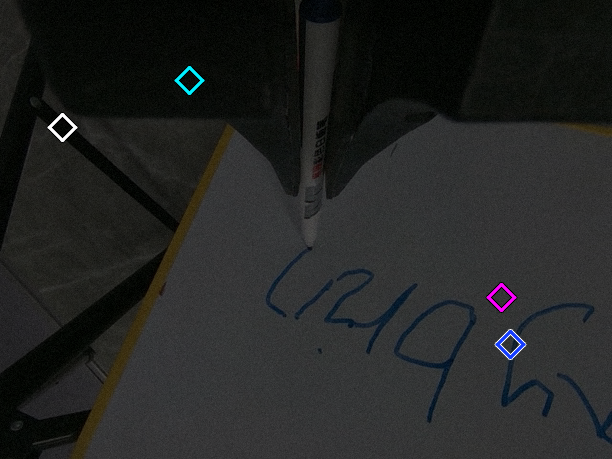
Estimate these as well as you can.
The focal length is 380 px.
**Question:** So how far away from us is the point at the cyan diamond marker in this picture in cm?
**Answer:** 3 centimetres

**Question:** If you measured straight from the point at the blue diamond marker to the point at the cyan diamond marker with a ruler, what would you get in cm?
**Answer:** 20 centimetres

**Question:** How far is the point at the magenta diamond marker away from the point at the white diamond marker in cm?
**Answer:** 27 centimetres

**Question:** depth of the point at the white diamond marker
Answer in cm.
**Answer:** 23 centimetres

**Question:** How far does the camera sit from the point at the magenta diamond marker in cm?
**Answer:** 19 centimetres

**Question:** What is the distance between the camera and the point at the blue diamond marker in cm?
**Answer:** 19 centimetres

